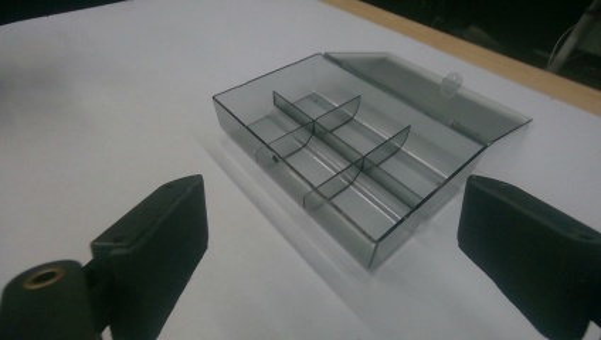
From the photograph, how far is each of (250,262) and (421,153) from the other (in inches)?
6.80

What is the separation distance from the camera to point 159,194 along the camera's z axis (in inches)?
3.09

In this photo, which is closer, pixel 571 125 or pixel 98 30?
pixel 571 125

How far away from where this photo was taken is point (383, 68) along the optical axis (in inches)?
14.49

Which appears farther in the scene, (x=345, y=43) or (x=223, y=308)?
(x=345, y=43)

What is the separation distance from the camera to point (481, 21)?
1716 millimetres

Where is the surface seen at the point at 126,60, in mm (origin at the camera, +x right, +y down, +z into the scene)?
(-220, -141, 390)

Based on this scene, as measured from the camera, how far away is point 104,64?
1.254 feet

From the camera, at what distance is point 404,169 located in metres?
0.258

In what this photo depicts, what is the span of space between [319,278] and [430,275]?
0.072 meters

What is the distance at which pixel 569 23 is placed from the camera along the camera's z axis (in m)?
1.422

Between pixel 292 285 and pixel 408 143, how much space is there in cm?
16.0

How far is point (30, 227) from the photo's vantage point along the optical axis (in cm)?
22.2

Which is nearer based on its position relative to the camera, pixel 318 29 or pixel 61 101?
pixel 61 101

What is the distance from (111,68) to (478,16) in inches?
77.67

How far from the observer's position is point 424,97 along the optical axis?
1.076 ft

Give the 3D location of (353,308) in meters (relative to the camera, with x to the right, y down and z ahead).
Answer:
(0.033, 0.083, 0.185)

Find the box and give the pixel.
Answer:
[347, 159]
